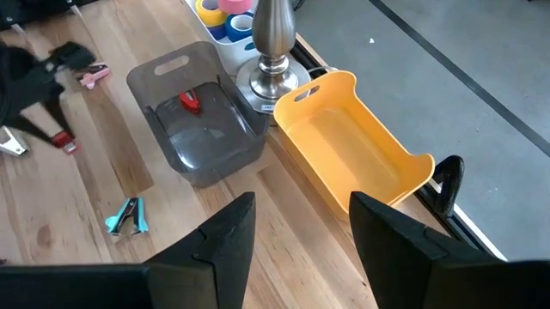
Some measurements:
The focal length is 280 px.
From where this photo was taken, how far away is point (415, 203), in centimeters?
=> 41.1cm
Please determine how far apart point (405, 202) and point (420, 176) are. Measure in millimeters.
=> 65mm
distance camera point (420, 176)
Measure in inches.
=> 14.3in
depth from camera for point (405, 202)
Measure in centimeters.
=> 41.1cm
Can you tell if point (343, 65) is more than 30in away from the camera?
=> yes
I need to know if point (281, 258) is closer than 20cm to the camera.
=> no
